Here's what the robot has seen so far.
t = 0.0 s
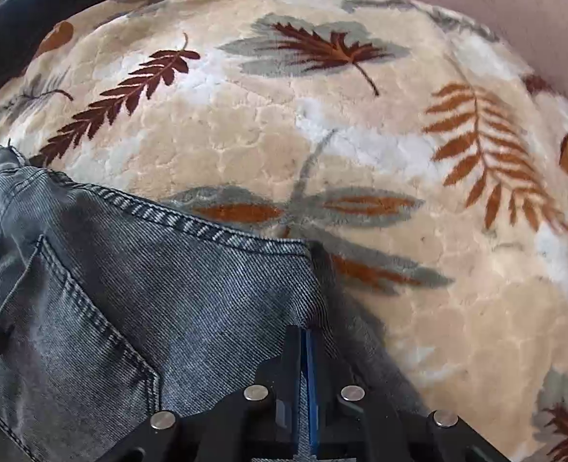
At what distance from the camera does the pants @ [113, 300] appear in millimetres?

121 mm

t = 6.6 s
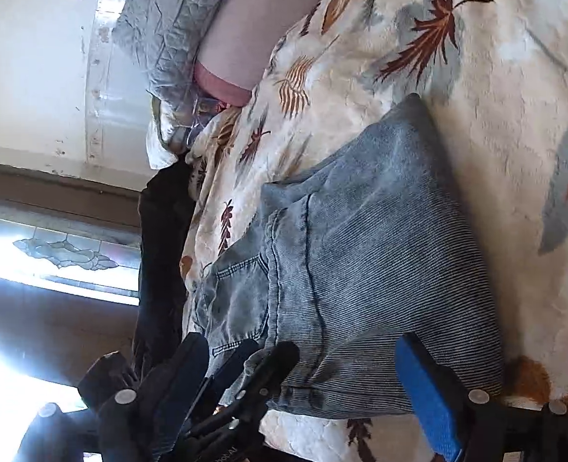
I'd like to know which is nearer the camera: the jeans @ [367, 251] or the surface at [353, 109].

the jeans @ [367, 251]

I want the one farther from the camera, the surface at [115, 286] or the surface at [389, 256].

the surface at [115, 286]

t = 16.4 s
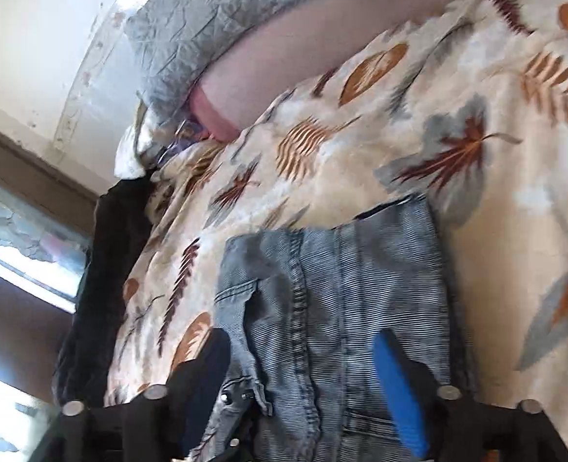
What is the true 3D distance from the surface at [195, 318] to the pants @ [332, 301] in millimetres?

275 mm

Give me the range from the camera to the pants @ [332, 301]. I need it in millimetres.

204 mm

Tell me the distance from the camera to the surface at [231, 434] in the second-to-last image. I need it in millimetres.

129 mm

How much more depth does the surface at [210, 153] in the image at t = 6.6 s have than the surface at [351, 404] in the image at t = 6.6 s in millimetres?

613 mm

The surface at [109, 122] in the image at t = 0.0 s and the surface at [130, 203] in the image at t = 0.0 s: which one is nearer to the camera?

the surface at [130, 203] in the image at t = 0.0 s

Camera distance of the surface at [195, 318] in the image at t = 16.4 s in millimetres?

410 mm

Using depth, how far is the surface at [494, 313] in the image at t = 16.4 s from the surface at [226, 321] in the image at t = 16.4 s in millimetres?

219 mm

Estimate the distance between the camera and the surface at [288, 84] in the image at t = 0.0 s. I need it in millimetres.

204 mm

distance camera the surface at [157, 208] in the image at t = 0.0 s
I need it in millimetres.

144 mm

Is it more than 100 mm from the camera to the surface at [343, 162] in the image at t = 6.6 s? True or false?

true

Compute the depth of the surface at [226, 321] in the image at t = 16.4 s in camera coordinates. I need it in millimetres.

261 mm

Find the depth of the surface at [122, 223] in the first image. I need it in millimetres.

138 mm

